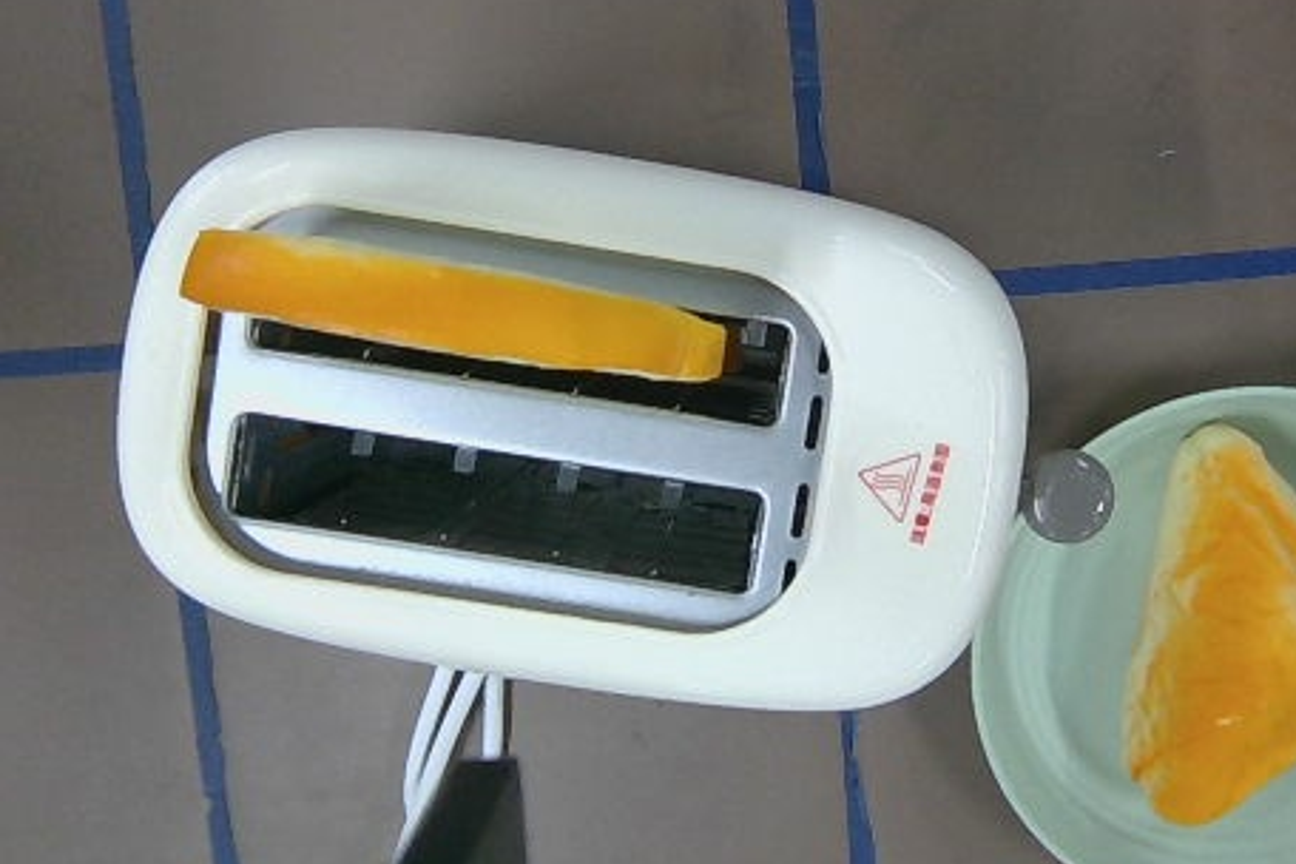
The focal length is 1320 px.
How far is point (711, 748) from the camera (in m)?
0.500
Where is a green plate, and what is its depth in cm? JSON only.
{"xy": [1050, 663], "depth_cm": 49.1}
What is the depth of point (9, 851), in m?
0.510
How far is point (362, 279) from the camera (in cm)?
24.0
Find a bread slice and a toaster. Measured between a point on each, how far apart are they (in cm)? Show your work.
Bread slice: pixel (1263, 649), depth ≈ 44.2 cm
Toaster: pixel (771, 535), depth ≈ 32.3 cm
Offset across the image ≈ 17.1 cm
Depth offset = 44.2 − 32.3 = 11.9 cm
Straight-line distance = √(offset across the image² + depth offset²) = √(17.1² + 11.9²) = 20.8 cm
